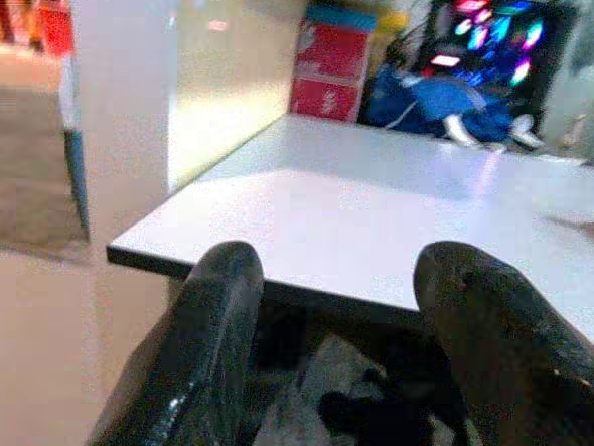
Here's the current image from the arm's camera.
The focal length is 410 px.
**How far does pixel [97, 136] lie from the point of view of this shot?**
about 40.0 cm

**Which of pixel [133, 265] and pixel [321, 220] is at the greater distance from the camera?**
pixel [321, 220]

**Quick one: pixel [304, 195] nearer the lens than pixel [168, 9]?**
no

**distance from camera to pixel [158, 105]?**
about 37.0 cm

**How far back from the lens is pixel [200, 162]?**
about 45.8 cm

**how far between pixel [200, 162] and pixel [133, 265]**
about 18.3 cm

**Taking depth into account, what's the distance between pixel [97, 136] and pixel [158, 105]?**
about 7.9 cm

